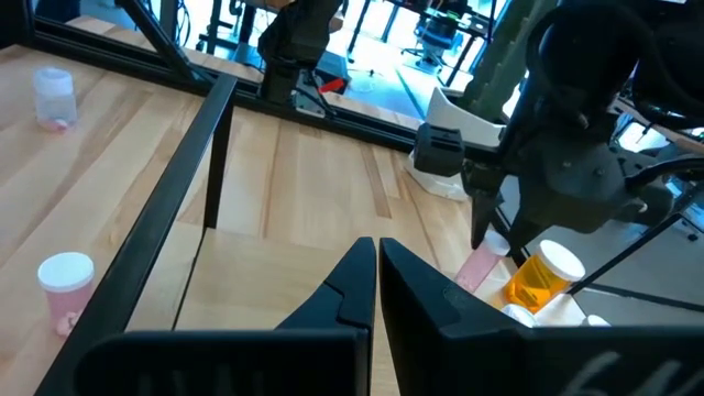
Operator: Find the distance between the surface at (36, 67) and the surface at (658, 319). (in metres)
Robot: Estimated: 2.870 m.
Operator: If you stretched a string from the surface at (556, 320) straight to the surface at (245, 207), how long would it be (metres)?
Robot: I'd say 0.348 m.
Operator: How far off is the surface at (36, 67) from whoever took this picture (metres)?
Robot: It's about 0.463 m away.
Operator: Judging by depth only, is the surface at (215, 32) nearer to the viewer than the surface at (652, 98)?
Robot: no
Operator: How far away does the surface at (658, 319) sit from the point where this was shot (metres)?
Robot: Depth: 2.077 m.
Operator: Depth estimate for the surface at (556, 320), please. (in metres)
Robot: It's roughly 0.364 m from the lens.
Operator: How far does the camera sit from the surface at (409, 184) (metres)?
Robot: About 0.572 m from the camera.
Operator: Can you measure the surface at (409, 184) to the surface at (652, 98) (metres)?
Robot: Roughly 0.387 m.
